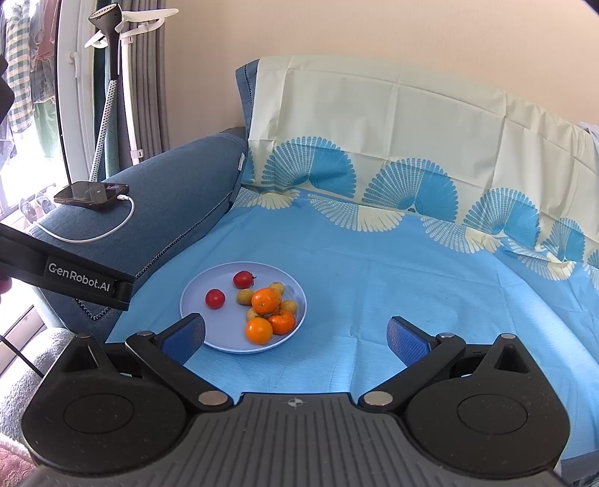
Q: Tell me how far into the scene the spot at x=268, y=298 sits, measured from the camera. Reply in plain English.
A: Close to 388 millimeters.
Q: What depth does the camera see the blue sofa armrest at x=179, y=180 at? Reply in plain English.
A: It's 536 millimeters away.
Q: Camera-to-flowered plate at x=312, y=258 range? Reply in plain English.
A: This photo doesn't show any flowered plate.
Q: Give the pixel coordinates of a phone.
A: x=91, y=194
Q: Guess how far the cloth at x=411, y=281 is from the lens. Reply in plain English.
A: The depth is 515 millimeters.
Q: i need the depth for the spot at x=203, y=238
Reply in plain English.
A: I'd estimate 567 millimeters.
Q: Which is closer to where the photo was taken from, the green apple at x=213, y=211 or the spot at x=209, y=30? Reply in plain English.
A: I can't find the green apple in this picture.
